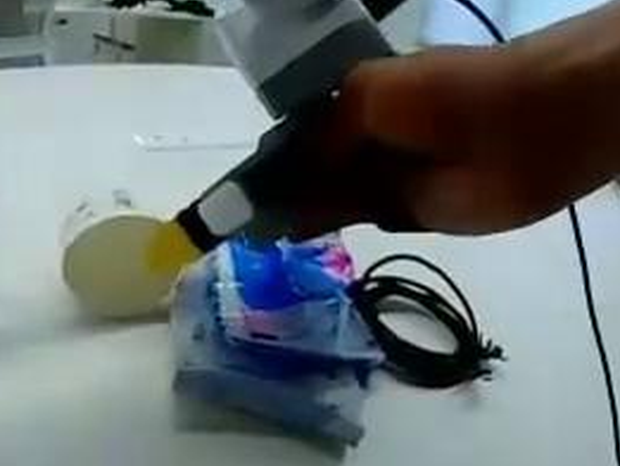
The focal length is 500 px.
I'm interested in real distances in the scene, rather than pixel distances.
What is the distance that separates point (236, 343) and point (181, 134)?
17.80 inches

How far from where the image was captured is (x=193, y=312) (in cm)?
29.1

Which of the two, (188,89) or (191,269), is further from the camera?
(188,89)

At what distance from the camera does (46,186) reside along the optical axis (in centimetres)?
42.9

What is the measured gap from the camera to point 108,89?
833mm

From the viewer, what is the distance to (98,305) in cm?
27.5

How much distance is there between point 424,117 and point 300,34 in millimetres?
66

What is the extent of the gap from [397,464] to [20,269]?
0.275 m

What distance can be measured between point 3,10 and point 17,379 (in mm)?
2014

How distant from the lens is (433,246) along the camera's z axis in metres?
0.523

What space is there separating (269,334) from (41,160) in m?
0.366

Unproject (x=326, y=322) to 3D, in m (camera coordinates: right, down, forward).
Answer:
(0.010, 0.047, 0.270)

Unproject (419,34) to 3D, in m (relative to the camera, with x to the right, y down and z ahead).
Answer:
(0.767, -1.253, 3.001)

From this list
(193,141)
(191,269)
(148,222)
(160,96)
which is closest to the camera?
(148,222)

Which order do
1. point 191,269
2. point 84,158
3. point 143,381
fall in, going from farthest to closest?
1. point 84,158
2. point 191,269
3. point 143,381

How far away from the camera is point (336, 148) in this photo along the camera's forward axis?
0.212 m

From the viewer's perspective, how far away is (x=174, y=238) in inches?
10.54

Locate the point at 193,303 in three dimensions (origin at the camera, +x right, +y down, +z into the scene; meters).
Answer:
(-0.071, 0.043, 0.299)

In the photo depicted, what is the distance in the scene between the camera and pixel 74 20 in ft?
9.438

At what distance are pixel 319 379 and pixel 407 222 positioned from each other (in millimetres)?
105

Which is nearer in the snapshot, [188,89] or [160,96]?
[160,96]

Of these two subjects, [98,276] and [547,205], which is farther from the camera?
[98,276]

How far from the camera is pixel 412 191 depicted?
0.210 metres
